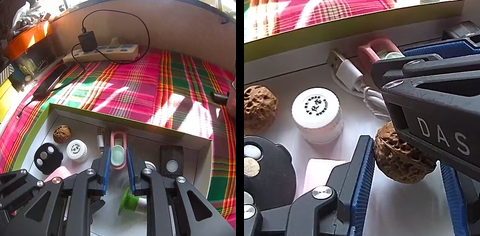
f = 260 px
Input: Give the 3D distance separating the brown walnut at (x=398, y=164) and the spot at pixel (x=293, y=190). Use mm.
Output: The distance separating the brown walnut at (x=398, y=164) and the spot at pixel (x=293, y=190) is roughly 54 mm.
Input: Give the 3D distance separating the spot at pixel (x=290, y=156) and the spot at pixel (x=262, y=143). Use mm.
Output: The distance separating the spot at pixel (x=290, y=156) and the spot at pixel (x=262, y=143) is roughly 16 mm.
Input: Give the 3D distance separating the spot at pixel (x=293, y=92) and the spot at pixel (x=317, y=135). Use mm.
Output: The distance separating the spot at pixel (x=293, y=92) and the spot at pixel (x=317, y=135) is roughly 45 mm.
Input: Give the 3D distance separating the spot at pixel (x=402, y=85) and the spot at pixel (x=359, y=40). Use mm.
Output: The distance separating the spot at pixel (x=402, y=85) and the spot at pixel (x=359, y=40) is roughly 102 mm.
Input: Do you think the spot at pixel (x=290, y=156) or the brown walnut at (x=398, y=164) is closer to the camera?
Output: The nearer to the camera, of the spot at pixel (x=290, y=156) and the brown walnut at (x=398, y=164), is the brown walnut at (x=398, y=164).
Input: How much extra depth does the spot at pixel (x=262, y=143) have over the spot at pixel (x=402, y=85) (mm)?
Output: Along the optical axis, the spot at pixel (x=262, y=143) is offset behind the spot at pixel (x=402, y=85) by 54 mm.
